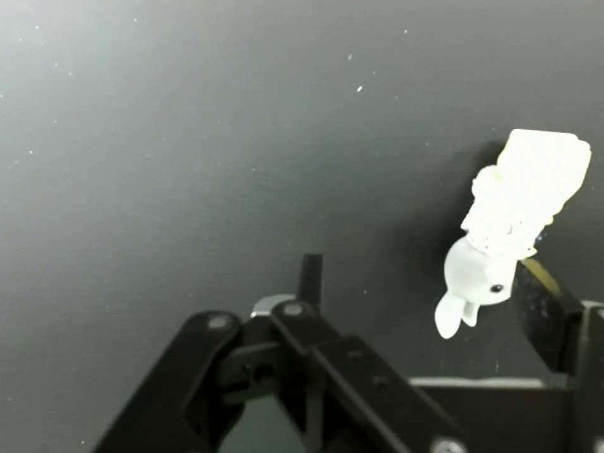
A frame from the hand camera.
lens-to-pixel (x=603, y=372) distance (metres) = 0.087
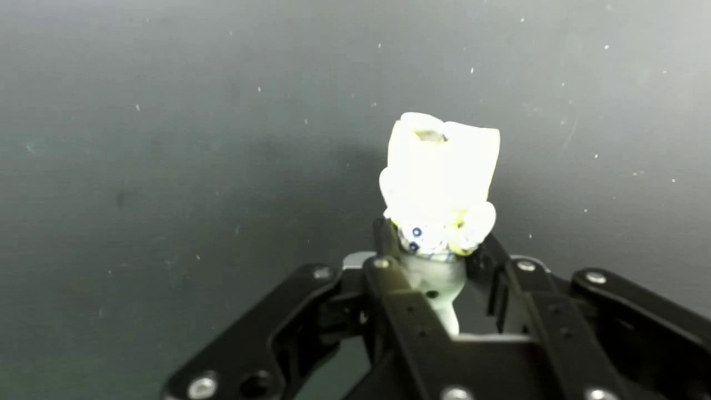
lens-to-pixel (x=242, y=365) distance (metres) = 0.084
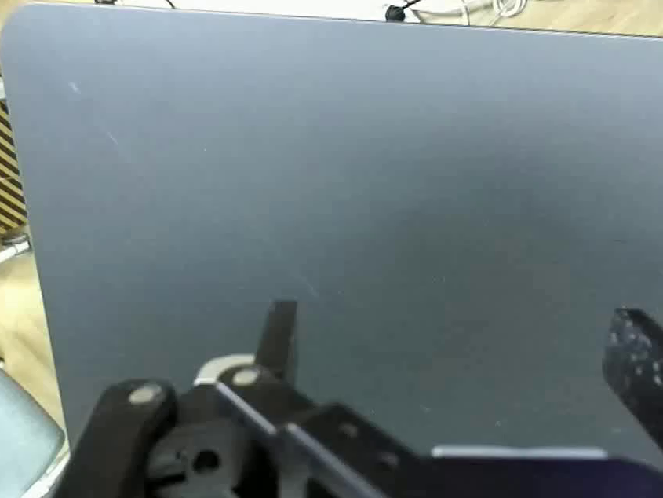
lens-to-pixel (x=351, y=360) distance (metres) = 0.441
